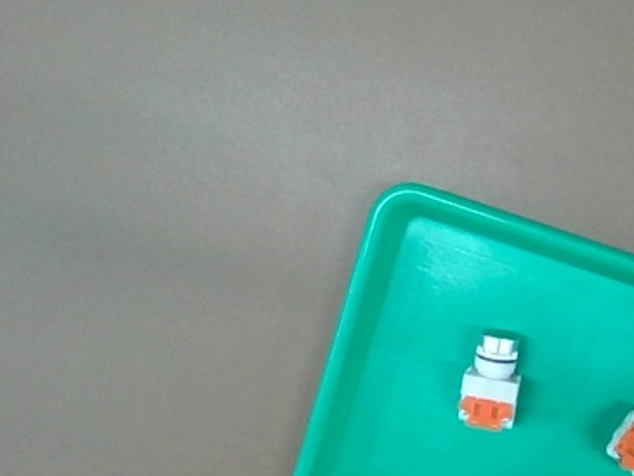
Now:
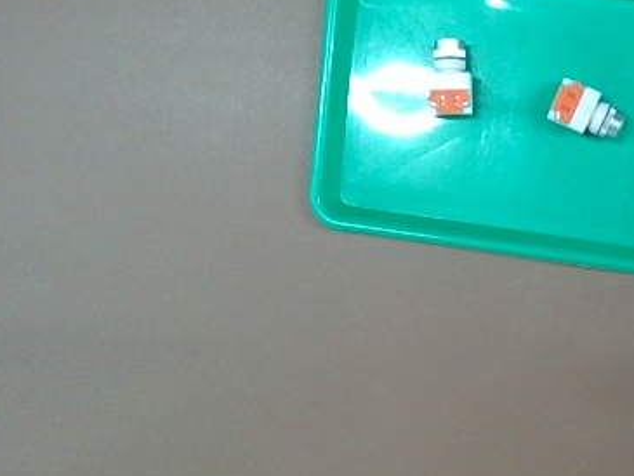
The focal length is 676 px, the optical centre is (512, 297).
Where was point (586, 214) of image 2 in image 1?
out of view
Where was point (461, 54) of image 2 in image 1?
[511, 357]
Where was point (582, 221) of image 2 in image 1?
out of view
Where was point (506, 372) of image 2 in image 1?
out of view
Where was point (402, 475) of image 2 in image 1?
out of view
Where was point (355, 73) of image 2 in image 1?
[378, 343]
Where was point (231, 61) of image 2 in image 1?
[232, 300]
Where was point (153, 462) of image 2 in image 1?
out of view
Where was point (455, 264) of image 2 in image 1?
out of view
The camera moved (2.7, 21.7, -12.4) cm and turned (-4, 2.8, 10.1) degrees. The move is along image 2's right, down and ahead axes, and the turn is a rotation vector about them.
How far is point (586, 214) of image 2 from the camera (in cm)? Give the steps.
Match in image 1: out of view, so can't triangulate
Depth by eye ≈ 61.9 cm
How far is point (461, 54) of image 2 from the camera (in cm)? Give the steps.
Match in image 1: (511, 357)
Lens distortion: small
Without the rotation = (511, 357) rotated by (4, -2.8, -10.1) degrees = (485, 312)
Parallax in y = 312 - 54 = 258 px
Pixels from centre = 312 - 297 = 15 px
Depth = (focal length · move down - pixels from centre · move ahead) / parallax = (676 · 21.7 - 15 · (-12.4)) / 258 = (14669.2 - (-186)) / 258 = 14855.2 / 258 = 57.6 cm
